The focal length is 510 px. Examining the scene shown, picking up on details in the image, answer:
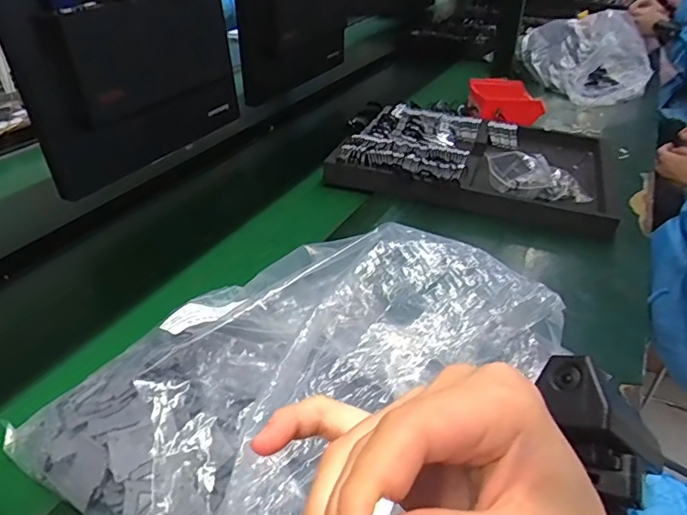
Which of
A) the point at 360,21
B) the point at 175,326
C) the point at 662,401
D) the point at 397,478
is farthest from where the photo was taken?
the point at 360,21

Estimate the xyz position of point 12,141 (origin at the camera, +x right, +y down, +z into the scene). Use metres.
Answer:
(-0.616, -0.215, 0.944)

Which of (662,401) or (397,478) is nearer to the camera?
(397,478)

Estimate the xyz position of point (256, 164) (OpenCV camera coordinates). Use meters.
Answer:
(-0.190, -0.204, 1.117)

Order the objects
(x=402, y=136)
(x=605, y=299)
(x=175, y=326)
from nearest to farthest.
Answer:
1. (x=175, y=326)
2. (x=605, y=299)
3. (x=402, y=136)

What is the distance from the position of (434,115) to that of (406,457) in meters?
0.887

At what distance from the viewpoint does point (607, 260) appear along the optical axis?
0.668 m

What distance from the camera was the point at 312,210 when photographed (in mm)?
739

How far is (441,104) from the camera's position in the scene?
0.969m

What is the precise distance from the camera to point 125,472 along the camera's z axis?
0.355 metres

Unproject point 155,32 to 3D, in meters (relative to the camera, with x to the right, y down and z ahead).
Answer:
(-0.263, -0.314, 0.710)

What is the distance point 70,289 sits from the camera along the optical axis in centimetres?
77.9

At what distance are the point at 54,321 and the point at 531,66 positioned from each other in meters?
1.183

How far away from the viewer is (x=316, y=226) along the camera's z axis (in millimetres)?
712

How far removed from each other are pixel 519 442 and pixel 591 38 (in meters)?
1.268

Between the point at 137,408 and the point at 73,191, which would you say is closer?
the point at 137,408

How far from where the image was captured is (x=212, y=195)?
3.393 ft

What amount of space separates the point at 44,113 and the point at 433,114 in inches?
24.85

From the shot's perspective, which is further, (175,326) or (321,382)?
(175,326)

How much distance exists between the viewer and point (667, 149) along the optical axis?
1.073m

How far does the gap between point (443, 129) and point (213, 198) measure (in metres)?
0.477

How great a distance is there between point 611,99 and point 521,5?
316 mm

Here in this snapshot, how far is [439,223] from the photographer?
2.443 ft
